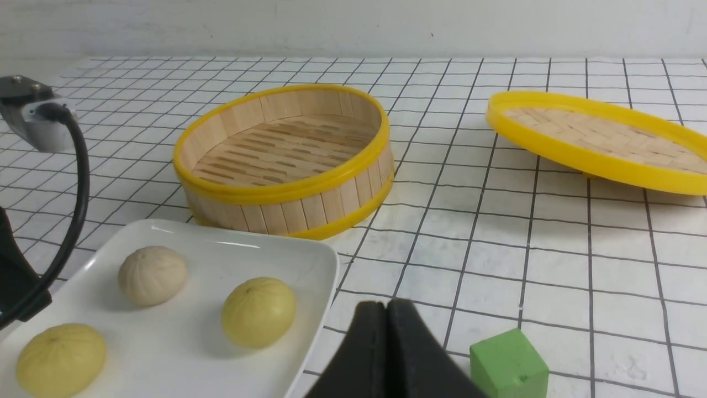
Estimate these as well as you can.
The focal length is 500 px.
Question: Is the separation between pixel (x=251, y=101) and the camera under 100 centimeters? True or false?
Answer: True

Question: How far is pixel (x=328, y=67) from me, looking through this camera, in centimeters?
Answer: Approximately 86.5 centimeters

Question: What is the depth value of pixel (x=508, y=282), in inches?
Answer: Approximately 16.2 inches

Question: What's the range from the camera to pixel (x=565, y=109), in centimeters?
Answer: Approximately 59.7 centimeters

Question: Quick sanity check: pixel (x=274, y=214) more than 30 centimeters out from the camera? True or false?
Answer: True

